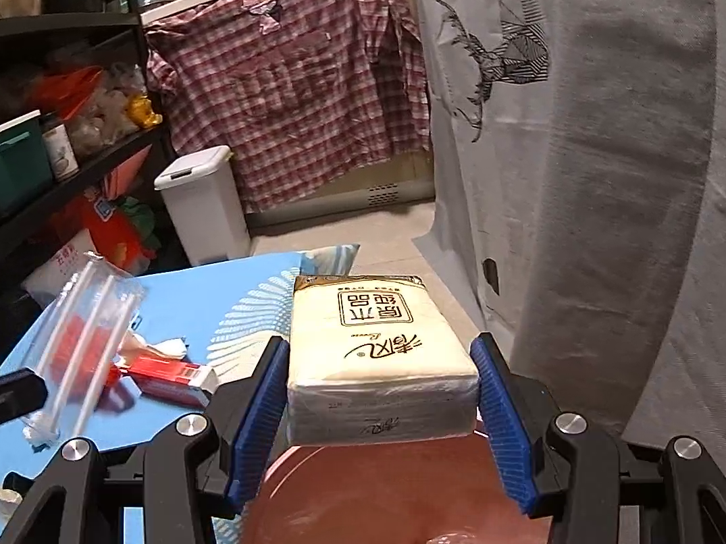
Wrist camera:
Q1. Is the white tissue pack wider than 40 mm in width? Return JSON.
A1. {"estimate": true}

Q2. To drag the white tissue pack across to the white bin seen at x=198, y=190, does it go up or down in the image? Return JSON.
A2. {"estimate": "up"}

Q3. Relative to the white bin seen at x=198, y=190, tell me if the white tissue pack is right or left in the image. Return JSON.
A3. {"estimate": "right"}

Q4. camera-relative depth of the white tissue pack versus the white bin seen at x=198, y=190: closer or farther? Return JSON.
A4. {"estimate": "closer"}

